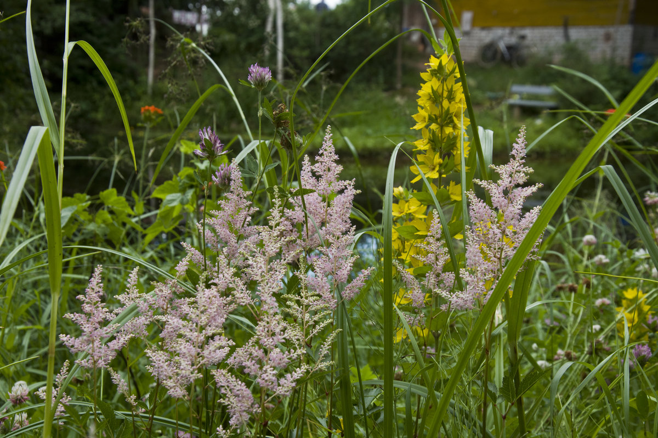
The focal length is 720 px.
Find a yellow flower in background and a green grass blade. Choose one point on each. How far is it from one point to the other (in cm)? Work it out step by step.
Yellow flower in background: pixel (634, 315), depth ≈ 125.3 cm
Green grass blade: pixel (111, 85), depth ≈ 87.9 cm
Offset in the image plane ≈ 86.3 cm
Depth offset = 125.3 - 87.9 = 37.4 cm
Straight-line distance = sqrt(offset in the image plane^2 + depth offset^2) = sqrt(86.3^2 + 37.4^2) = 94.1 cm
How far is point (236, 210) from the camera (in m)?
0.874
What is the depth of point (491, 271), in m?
0.828
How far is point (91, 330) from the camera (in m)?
0.778
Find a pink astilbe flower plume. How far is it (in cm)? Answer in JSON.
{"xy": [496, 228], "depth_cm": 80.9}
